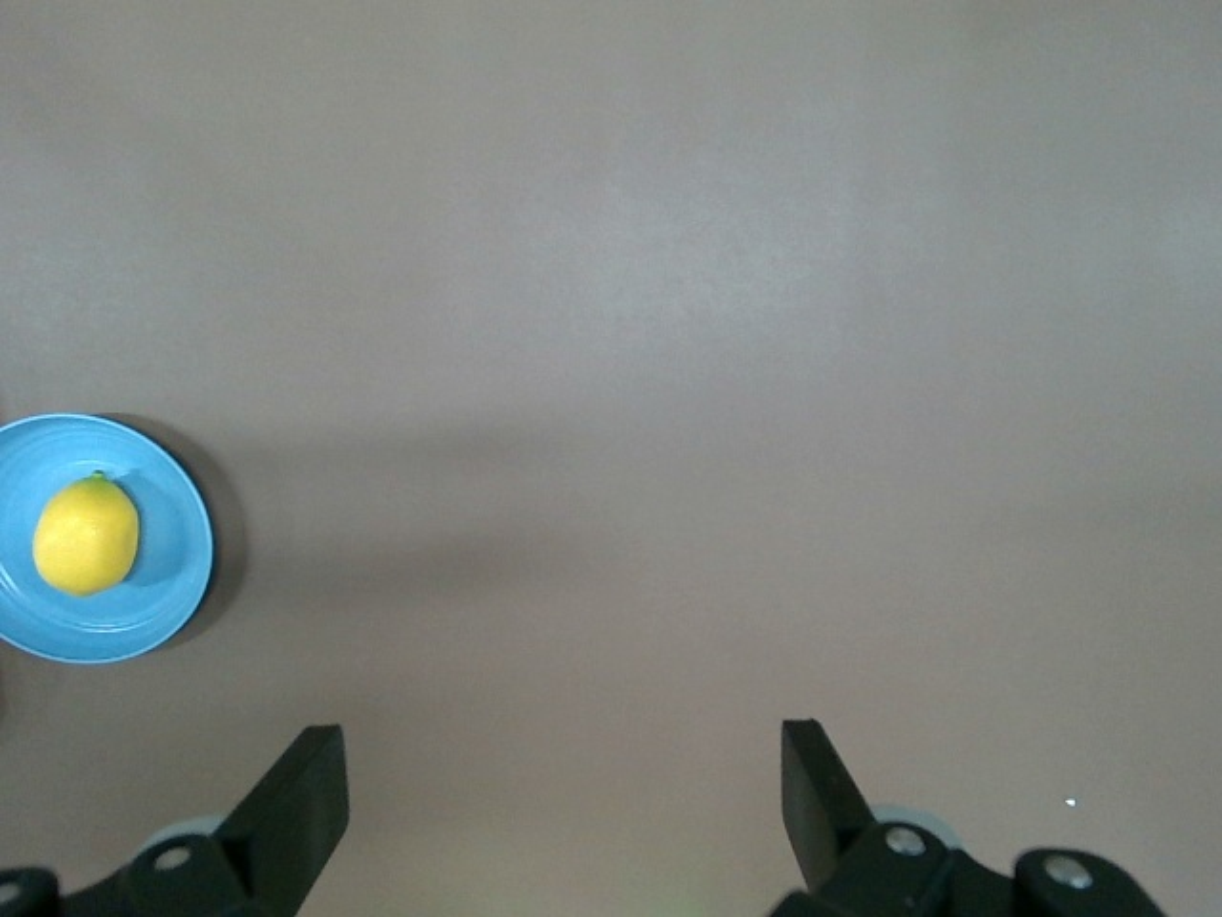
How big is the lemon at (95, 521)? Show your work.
Actual span ≈ 8.6 cm
Edge pixels: (62, 591), (115, 483)
Span in pixels = √((115 − 62)² + (591 − 483)²) = 120 px
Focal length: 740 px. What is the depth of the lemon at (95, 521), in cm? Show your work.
Depth = focal length × actual span ÷ span in pixels = 740 × 8.6 ÷ 120 = 53.0 cm
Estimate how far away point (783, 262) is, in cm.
58.3
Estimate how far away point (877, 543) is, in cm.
62.9
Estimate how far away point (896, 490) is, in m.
0.62
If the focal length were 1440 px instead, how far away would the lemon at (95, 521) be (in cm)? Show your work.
Depth = focal length × actual span ÷ span in pixels = 1440 × 8.6 ÷ 120 = 103.2 cm
